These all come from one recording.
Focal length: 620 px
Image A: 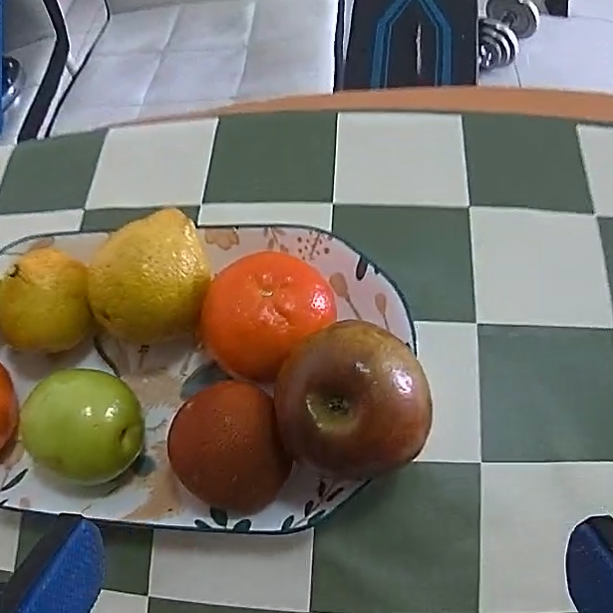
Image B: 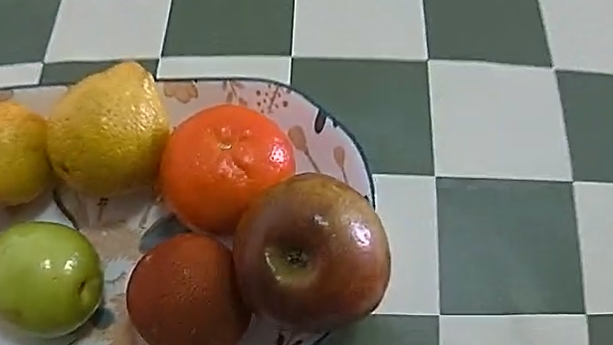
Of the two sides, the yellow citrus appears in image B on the left.
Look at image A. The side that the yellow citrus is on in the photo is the left.
